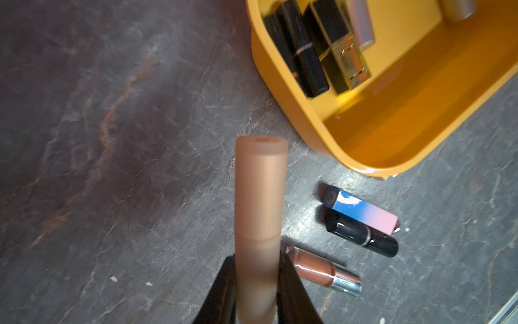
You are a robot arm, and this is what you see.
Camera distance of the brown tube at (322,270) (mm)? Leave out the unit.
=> 169
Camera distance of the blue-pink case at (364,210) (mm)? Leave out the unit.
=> 172
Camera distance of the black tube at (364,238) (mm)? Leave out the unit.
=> 174
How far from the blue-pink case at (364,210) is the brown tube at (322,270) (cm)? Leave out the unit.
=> 6.6
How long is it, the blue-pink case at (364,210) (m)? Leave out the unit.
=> 0.075
